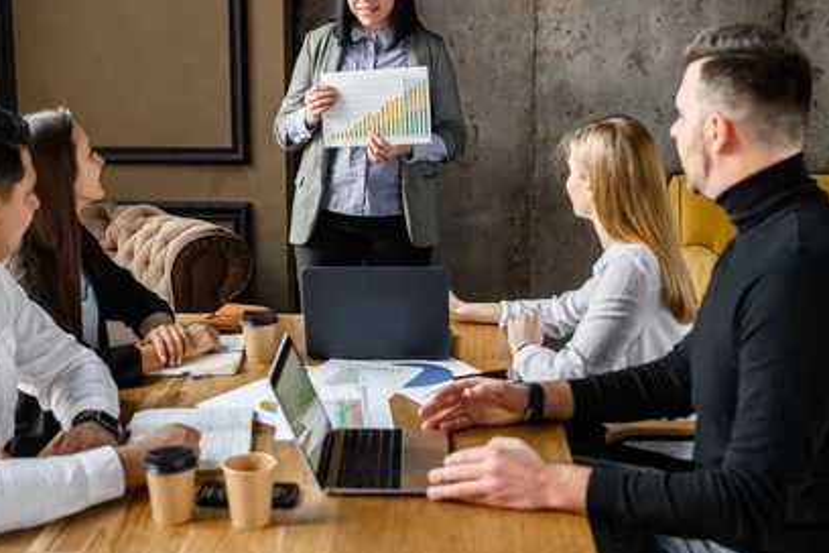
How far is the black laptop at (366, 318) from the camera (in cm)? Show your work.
Edges: (301, 311), (449, 311)
Physical size ≈ 30.4 cm
Apparent size = 449 − 301 = 148 px
Focal length ≈ 1160 px
Depth = focal length × physical size / apparent size = 1160 × 30.4 / 148 = 238.3 cm
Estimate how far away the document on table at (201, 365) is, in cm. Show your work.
Edges: (147, 374), (241, 364)
Physical size ≈ 19.5 cm
Apparent size = √((241 − 147)² + (374 − 364)²) = 95 px
Depth = focal length × physical size / apparent size = 1160 × 19.5 / 95 = 238.1 cm
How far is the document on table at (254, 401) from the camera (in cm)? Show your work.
Edges: (201, 402), (292, 439)
Physical size ≈ 18.5 cm
Apparent size = √((292 − 201)² + (439 − 402)²) = 98 px
Depth = focal length × physical size / apparent size = 1160 × 18.5 / 98 = 219.0 cm
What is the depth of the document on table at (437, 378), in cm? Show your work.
Edges: (395, 393), (481, 371)
Physical size ≈ 17.4 cm
Apparent size = √((481 − 395)² + (393 − 371)²) = 89 px
Depth = focal length × physical size / apparent size = 1160 × 17.4 / 89 = 226.8 cm
